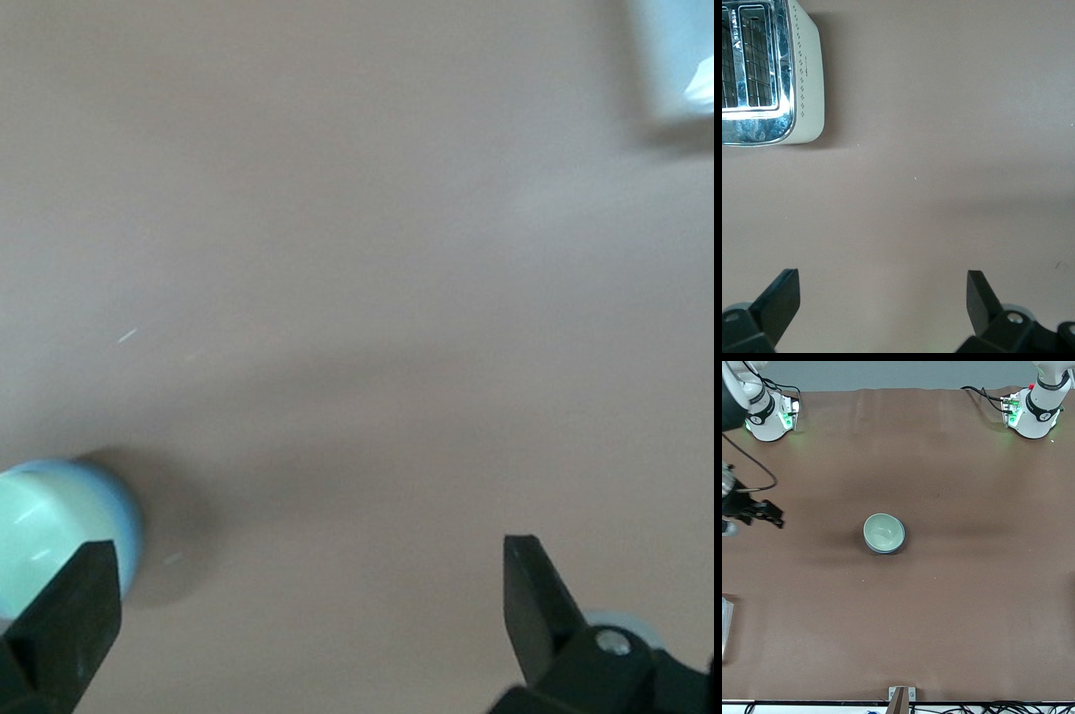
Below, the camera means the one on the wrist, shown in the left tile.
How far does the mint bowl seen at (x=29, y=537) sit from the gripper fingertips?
The fingertips are 37.8 centimeters from the mint bowl seen at (x=29, y=537).
